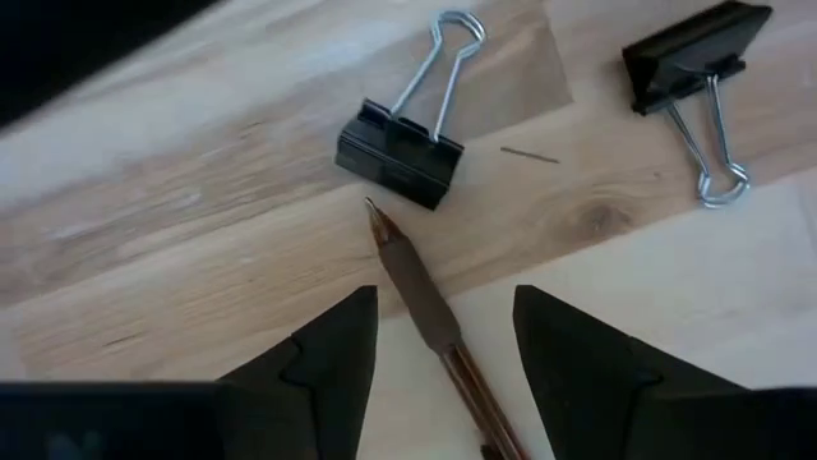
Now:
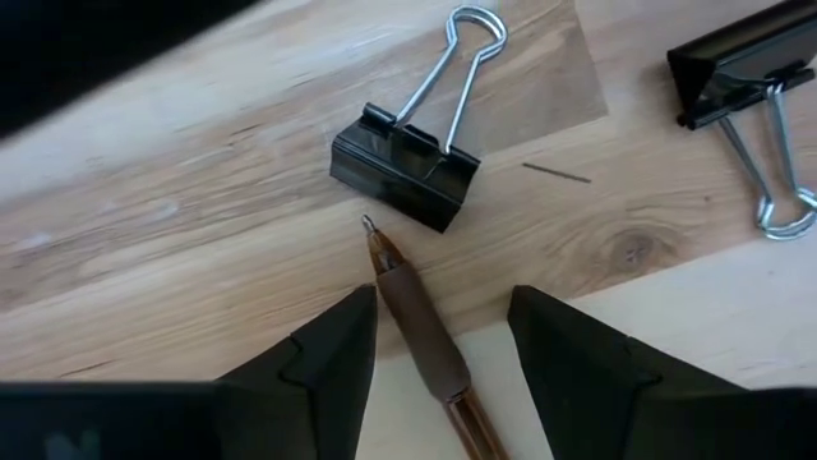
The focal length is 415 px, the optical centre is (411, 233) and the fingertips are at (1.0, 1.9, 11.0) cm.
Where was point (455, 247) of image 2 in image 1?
[445, 222]
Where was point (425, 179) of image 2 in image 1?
[417, 165]
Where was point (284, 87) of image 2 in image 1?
[289, 84]
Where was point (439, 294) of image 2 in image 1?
[433, 263]
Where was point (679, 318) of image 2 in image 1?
[635, 276]
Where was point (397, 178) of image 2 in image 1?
[393, 164]
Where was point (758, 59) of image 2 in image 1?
[699, 54]
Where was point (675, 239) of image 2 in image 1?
[631, 209]
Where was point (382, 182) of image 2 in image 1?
[380, 168]
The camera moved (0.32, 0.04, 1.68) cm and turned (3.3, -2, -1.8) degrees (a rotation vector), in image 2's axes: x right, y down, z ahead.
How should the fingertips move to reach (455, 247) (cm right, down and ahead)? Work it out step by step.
Match in image 1: (445, 222)
Lens distortion: small
Corrected for the turn = (445, 222) rotated by (-3.3, 2, 1.8) degrees = (460, 247)
Shift in x = 460 - 455 = 5 px, too small to triangulate
Depth by eye ≈ 10.5 cm
Right of the camera = (x - centre x) × depth / focal length = (455 - 411) × 10.5 / 415 = 1.1 cm
Down from the camera = (y - centre y) × depth / focal length = (247 - 233) × 10.5 / 415 = 0.4 cm
Offset = (right, down, depth) - fingertips = (1.1, 0.4, 10.5) - (1.0, 1.9, 11.0) = (0.1, -1.5, -0.5) cm
Would closing now pinch that exact spot? maybe
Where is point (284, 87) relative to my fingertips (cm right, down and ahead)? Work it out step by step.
Match in image 1: (289, 84)
Lens distortion: small
Corrected for the turn = (289, 84) rotated by (-3.3, 2, 1.8) degrees = (311, 108)
Shift in x = 311 - 284 = 27 px
Pixels from centre = 311 - 411 = -100 px
Depth = (focal length × move right - pixels from centre × move ahead) / shift = (415 × 0.32 - (-100) × 1.68) / 27 = (132.8 - (-168)) / 27 = 300.8 / 27 = 11.1 cm
Right of the camera = (x - centre x) × depth / focal length = (284 - 411) × 11.1 / 415 = -3.4 cm
Down from the camera = (y - centre y) × depth / focal length = (87 - 233) × 11.1 / 415 = -3.9 cm
Offset = (right, down, depth) - fingertips = (-3.4, -3.9, 11.1) - (1.0, 1.9, 11.0) = (-4.4, -5.8, 0.1) cm
Would closing now pinch that exact spot? no
